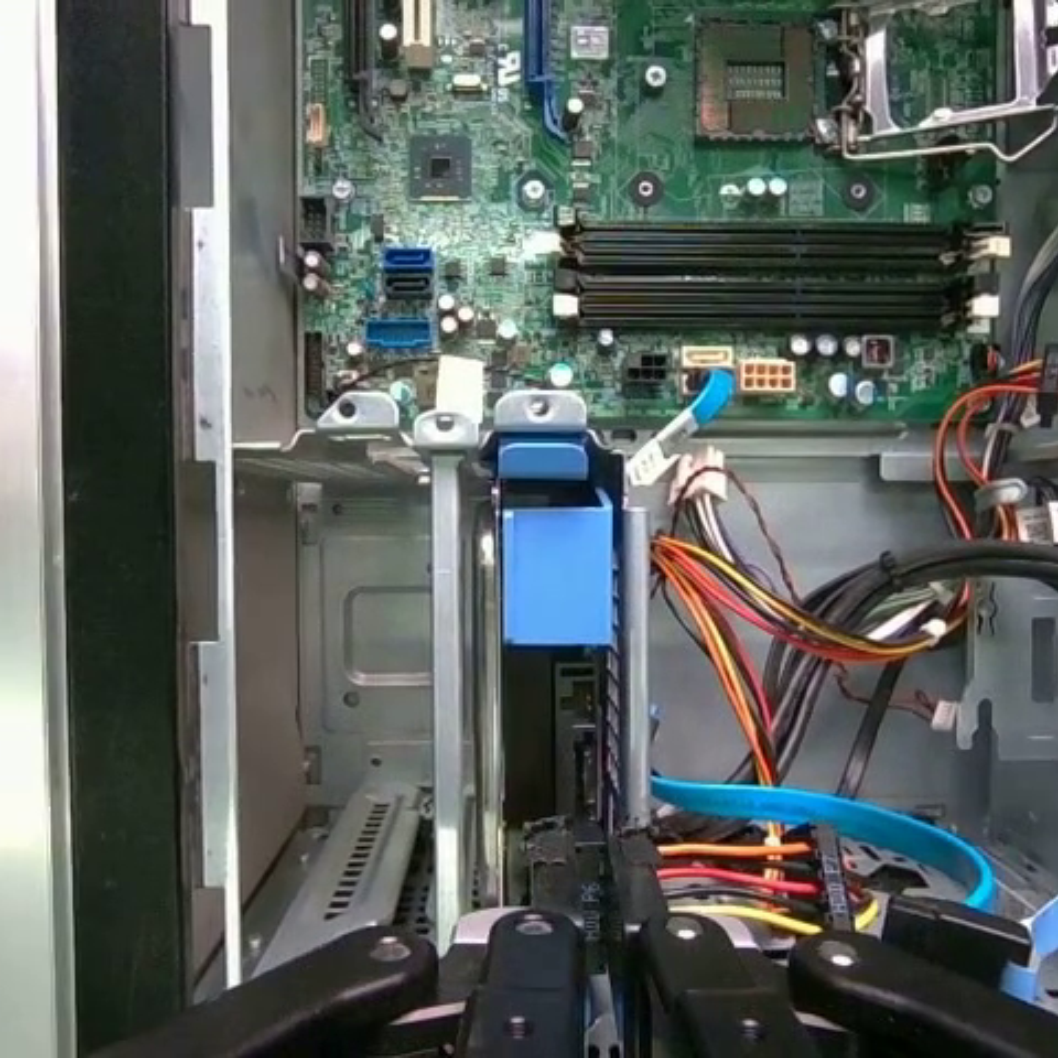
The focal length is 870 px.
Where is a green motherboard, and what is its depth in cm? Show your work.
Pixel: (596, 144)
Opposite edges: (303, 212), (995, 212)
Apparent span = 995 - 303 = 692 px
True span: about 24.8 cm
Depth = focal length * true span / apparent span = 870 * 24.8 / 692 = 31.2 cm
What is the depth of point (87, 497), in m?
0.15
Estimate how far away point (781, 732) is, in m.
0.26
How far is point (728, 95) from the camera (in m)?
0.31
